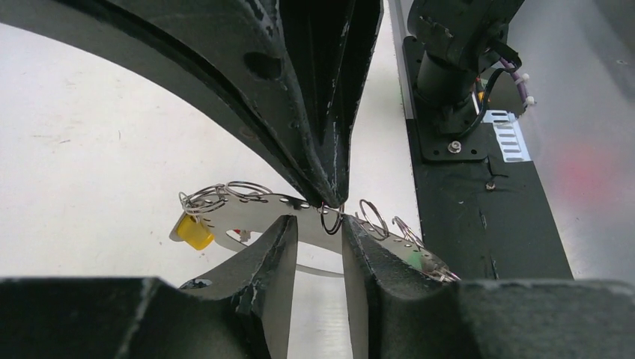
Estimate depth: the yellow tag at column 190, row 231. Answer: about 178 mm
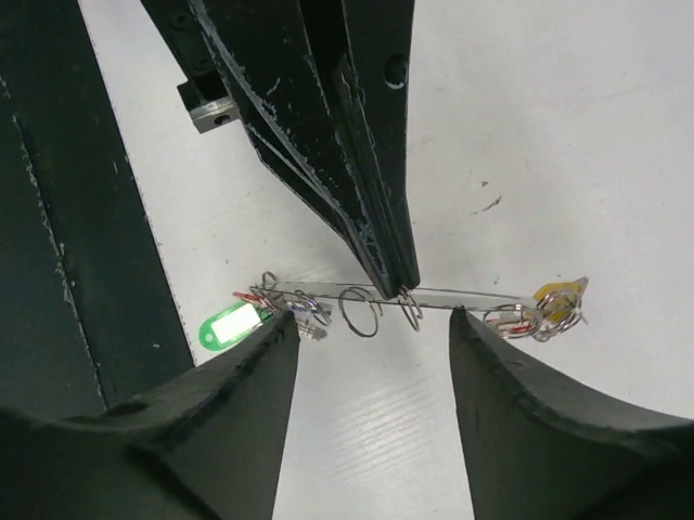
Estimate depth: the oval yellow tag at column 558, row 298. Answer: about 333 mm
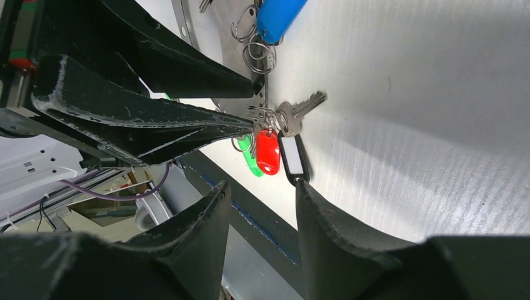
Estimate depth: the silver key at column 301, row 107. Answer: about 180 mm
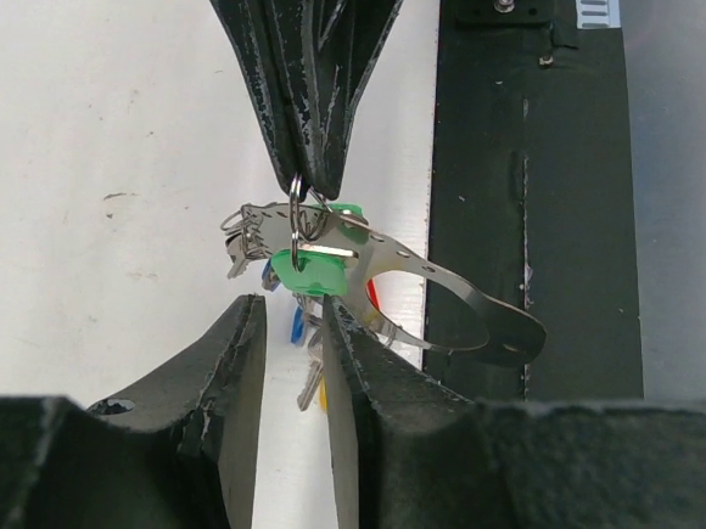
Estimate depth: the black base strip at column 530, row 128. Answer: about 369 mm
